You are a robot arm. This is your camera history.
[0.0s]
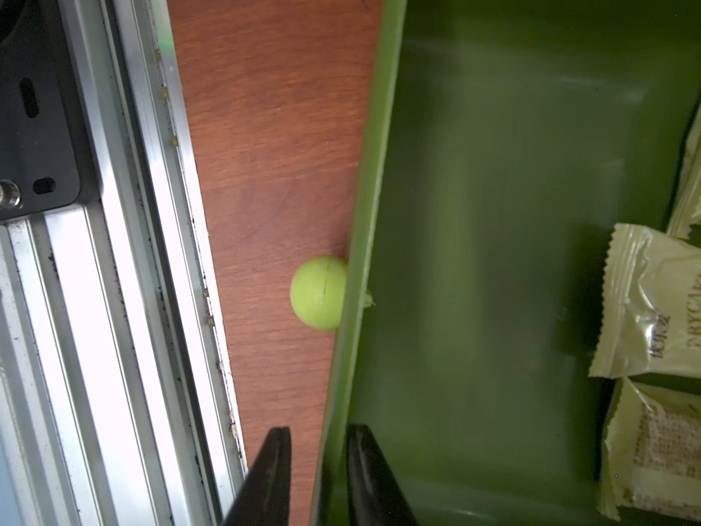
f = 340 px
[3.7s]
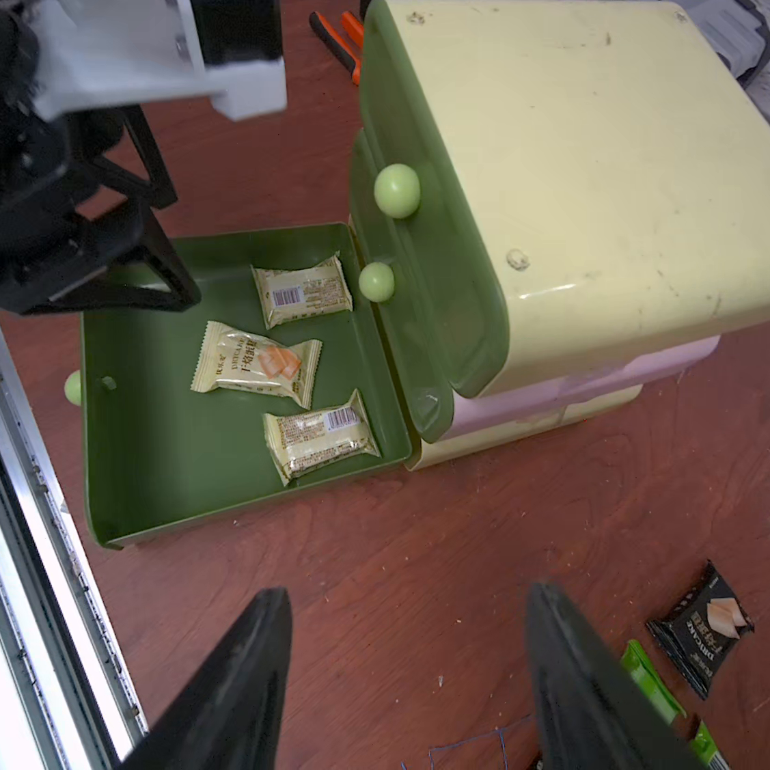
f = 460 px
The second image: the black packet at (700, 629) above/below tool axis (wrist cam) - down by 24.5 centimeters
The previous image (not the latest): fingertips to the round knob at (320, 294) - 4.4 centimeters
